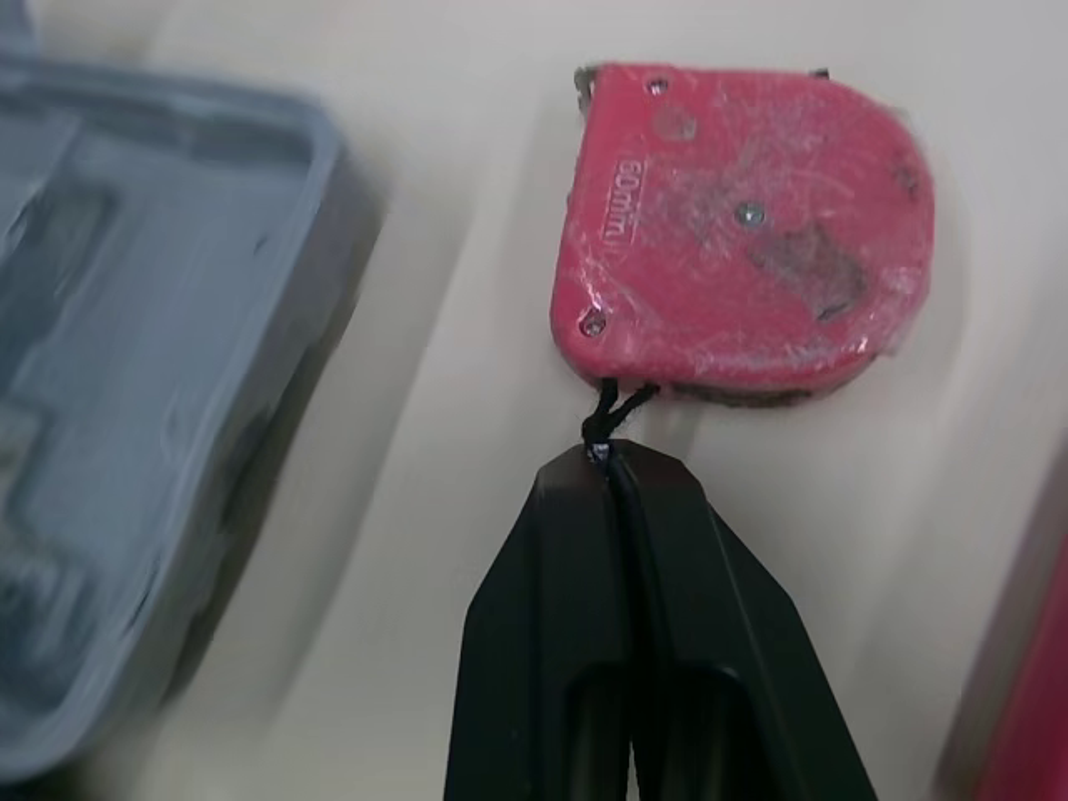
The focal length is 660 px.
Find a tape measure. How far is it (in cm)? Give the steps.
Location: (743, 236)
Opposite edges: (564, 221), (933, 246)
Apparent span = √((933 - 564)² + (246 - 221)²) = 370 px
True span ≈ 5.5 cm
Distance = focal length · true span / apparent span = 660 · 5.5 / 370 = 9.8 cm
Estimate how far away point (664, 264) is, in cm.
10.0
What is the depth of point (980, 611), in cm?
9.2
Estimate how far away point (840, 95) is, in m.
0.106
